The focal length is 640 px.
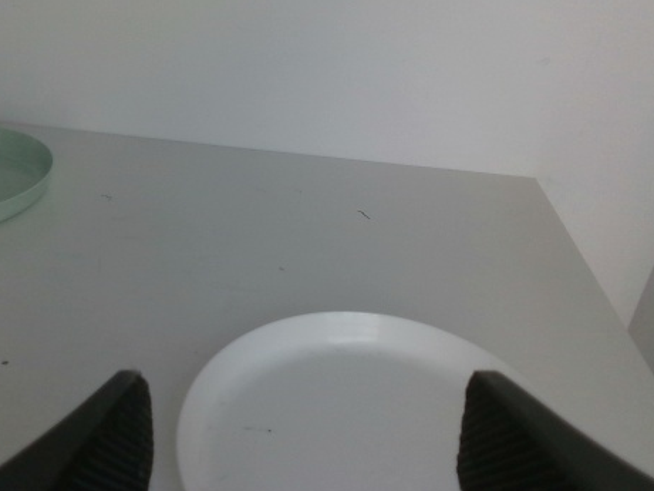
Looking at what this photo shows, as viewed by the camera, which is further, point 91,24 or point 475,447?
point 91,24

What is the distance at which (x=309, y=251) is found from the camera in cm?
49.6

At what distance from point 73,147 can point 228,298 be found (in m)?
0.283

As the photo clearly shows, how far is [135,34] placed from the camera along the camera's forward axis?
0.601 m

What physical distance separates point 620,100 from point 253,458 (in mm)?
507

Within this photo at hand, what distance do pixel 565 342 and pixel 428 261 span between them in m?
0.116

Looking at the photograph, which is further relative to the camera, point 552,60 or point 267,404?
point 552,60

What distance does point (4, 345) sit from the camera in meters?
0.361

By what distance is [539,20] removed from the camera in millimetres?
593

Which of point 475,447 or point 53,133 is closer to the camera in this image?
point 475,447

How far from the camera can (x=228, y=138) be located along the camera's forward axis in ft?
2.149

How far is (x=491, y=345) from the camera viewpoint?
422 millimetres

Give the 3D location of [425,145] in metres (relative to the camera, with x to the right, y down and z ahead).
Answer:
(0.099, -0.100, 0.658)

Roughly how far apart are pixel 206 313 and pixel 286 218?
148 millimetres

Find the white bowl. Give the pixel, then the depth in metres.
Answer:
[349, 370], 0.376 metres

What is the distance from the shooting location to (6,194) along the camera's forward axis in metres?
0.512

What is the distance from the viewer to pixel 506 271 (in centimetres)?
50.8

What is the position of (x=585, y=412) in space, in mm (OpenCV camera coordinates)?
(144, 93, 377)
